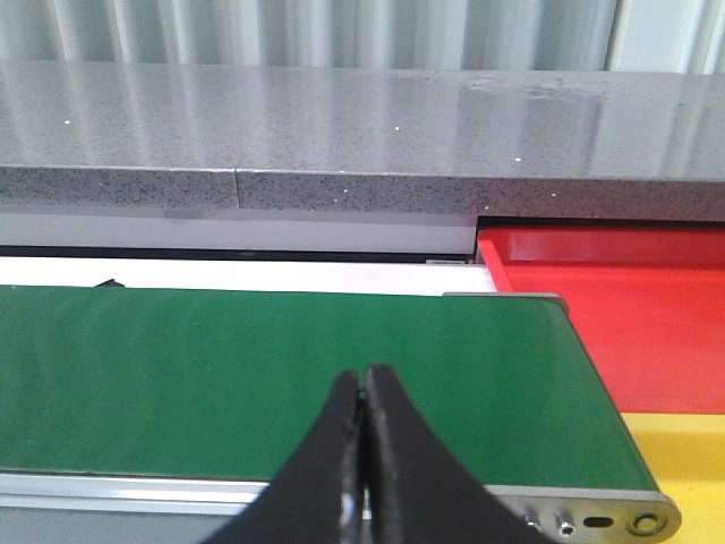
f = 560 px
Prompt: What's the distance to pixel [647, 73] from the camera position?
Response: 0.989 metres

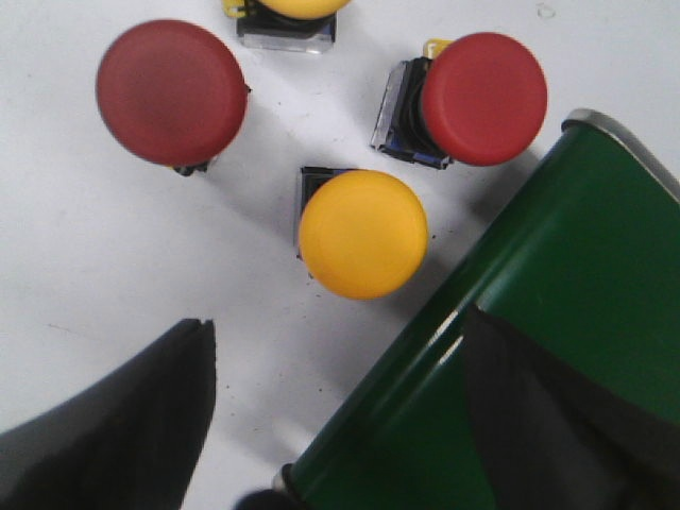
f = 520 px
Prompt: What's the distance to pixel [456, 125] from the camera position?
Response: 0.153 metres

